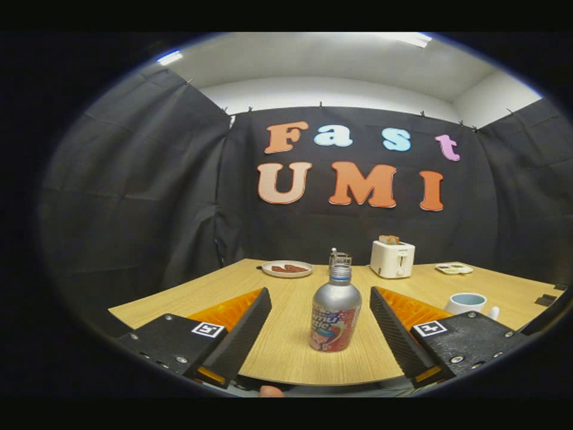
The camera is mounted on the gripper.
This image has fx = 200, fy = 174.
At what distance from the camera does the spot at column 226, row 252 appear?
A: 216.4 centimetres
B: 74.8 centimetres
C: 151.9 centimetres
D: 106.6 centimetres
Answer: D
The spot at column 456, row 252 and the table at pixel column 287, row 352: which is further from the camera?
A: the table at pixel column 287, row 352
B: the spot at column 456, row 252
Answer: B
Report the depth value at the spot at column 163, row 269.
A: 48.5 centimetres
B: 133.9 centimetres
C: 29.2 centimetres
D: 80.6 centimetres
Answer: D
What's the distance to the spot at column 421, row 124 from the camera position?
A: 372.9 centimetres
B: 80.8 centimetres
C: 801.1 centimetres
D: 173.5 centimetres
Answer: B
